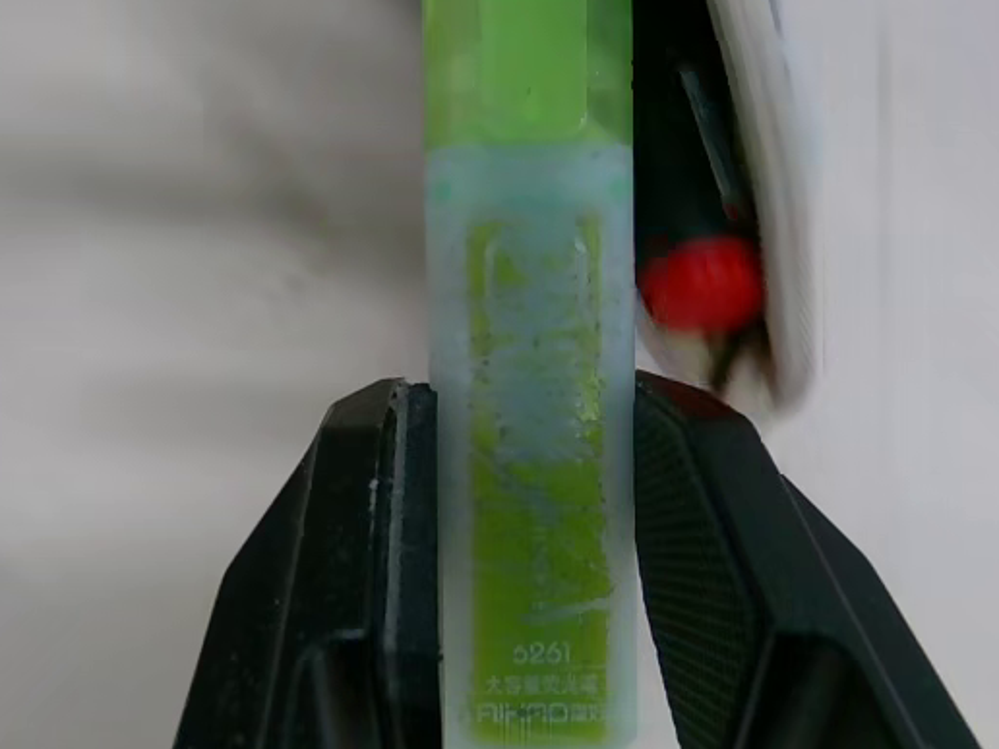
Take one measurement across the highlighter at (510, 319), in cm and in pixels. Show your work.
Actual size ≈ 2.4 cm
Edge pixels: (430, 321), (633, 316)
Size in pixels = √((633 - 430)² + (321 - 316)²) = 203 px
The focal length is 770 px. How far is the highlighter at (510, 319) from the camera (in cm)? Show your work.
Distance from the camera = focal length · actual size / size in pixels = 770 · 2.4 / 203 = 9.1 cm
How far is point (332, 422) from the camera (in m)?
0.08
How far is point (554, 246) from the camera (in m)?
0.09
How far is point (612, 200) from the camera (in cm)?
8.9
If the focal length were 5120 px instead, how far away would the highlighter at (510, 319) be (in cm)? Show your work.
Distance from the camera = focal length · actual size / size in pixels = 5120 · 2.4 / 203 = 60.5 cm
